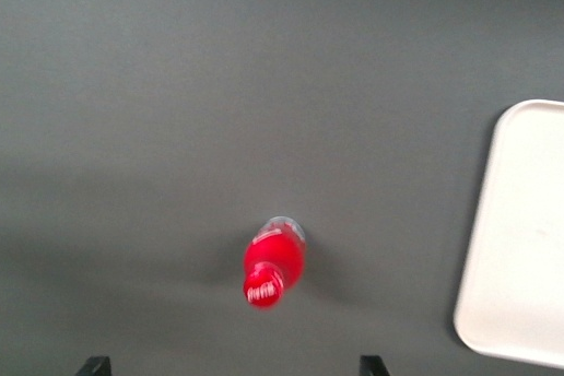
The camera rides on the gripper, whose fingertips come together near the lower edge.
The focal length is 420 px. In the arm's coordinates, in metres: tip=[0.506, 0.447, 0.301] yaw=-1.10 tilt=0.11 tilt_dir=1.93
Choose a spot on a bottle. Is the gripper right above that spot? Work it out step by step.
Bottle: at (272, 261)
Going straight down, the gripper lands at: (265, 272)
Gap right in the image ~ 0.003 m
Gap up in the image ~ 0.002 m
Image right, in the arm's axes = (cos(yaw), sin(yaw)) = (cos(-1.10), sin(-1.10)) = (0.454, -0.891)
Image up, in the arm's axes = (-sin(yaw), cos(yaw)) = (0.891, 0.454)
Move = gap right * image right + gap up * image up = 0.003 * (0.454, -0.891) + 0.002 * (0.891, 0.454) = (0.003, -0.002) m
Goal = tip + move = (0.506, 0.447) + (0.003, -0.002) = (0.509, 0.445) m
Distance to move = sqrt(0.003**2 + (-0.002)**2) = 0.004 m
Lined up (within 0.02 m)? 0.004 < 0.02, so yes
